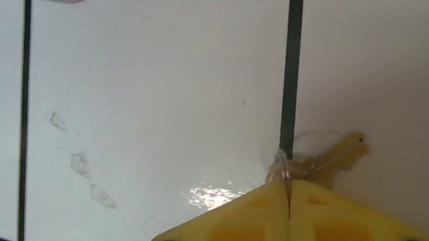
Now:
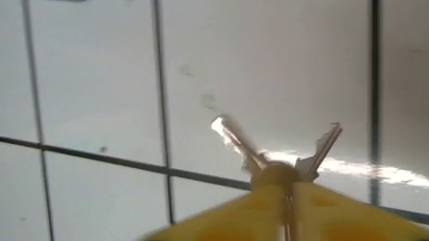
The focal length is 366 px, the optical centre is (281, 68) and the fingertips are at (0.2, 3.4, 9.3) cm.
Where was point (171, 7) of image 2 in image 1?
[45, 38]
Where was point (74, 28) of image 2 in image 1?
out of view
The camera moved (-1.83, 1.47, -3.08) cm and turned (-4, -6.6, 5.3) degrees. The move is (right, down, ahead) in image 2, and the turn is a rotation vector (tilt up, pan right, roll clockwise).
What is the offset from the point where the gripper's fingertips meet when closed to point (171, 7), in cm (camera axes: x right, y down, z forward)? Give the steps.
In image 1: (45, 38)
Lens distortion: small
Corrected for the turn = (45, 38) rotated by (4, 6.6, -5.3) degrees = (97, 34)
Shift in x = 97 - 171 = -74 px
Pixels from centre = 97 - 281 = -184 px
Depth = (focal length * move right - pixels from centre * move ahead) / shift = (366 * (-1.83) - (-184) * (-3.08)) / (-74) = (-669.78 - 566.72) / (-74) = -1236.5 / (-74) = 16.7 cm
Right of the camera = (x - centre x) * depth / focal length = (171 - 281) * 16.7 / 366 = -5.0 cm
Down from the camera = (y - centre y) * depth / focal length = (7 - 68) * 16.7 / 366 = -2.8 cm
Offset = (right, down, depth) - fingertips = (-5.0, -2.8, 16.7) - (0.2, 3.4, 9.3) = (-5.2, -6.2, 7.4) cm
Would closing now pinch that exact spot? no
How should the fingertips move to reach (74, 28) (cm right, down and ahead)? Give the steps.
In image 1: out of view, so can't triangulate
Depth ≈ 19.4 cm
Right of the camera ≈ -11.1 cm
Down from the camera ≈ -2.2 cm
Offset = (right, down, depth) - fingertips = (-11.1, -2.2, 19.4) - (0.2, 3.4, 9.3) = (-11.3, -5.6, 10.1) cm
Would closing now pinch that exact spot? no
